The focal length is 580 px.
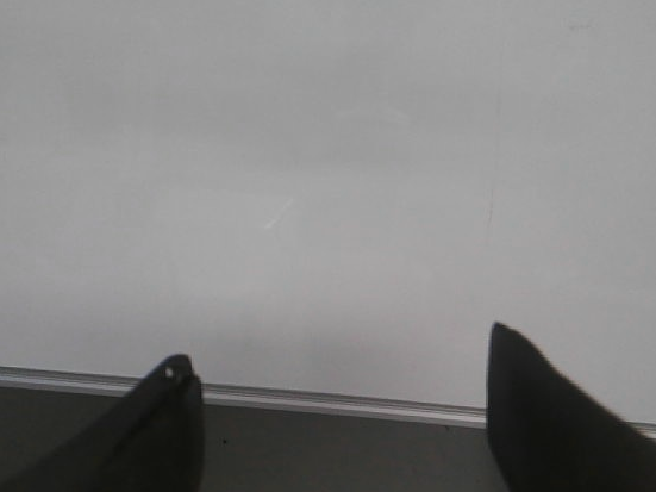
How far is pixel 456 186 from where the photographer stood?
0.299 meters

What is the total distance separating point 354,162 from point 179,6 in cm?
10.7

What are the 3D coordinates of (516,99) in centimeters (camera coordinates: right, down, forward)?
(8.8, -6.8, 27.2)

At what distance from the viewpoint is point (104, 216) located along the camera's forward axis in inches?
12.75

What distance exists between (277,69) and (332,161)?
2.07 inches

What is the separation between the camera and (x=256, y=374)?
385mm

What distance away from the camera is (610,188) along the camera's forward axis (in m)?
0.295

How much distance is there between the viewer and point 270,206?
0.313 meters

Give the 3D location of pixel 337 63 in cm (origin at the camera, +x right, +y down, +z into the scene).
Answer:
(0.4, -8.4, 26.8)

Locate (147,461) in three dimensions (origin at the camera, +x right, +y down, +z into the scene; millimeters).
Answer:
(-26, 32, 88)

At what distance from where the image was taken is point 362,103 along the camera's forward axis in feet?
0.910

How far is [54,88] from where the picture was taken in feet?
0.934

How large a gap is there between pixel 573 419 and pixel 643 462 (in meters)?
0.012

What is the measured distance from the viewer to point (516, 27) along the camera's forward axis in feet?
0.834

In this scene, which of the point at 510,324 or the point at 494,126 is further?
the point at 510,324

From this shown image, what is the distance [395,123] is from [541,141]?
0.071 m

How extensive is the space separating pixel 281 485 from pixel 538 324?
0.794 metres

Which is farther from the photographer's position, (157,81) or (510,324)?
(510,324)

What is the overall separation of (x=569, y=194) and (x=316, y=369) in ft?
0.611

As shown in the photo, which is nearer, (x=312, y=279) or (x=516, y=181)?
(x=516, y=181)

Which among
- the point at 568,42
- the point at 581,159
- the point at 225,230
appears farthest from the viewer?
the point at 225,230

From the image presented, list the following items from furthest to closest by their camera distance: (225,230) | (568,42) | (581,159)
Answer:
1. (225,230)
2. (581,159)
3. (568,42)

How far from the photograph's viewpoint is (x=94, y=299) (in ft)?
1.176
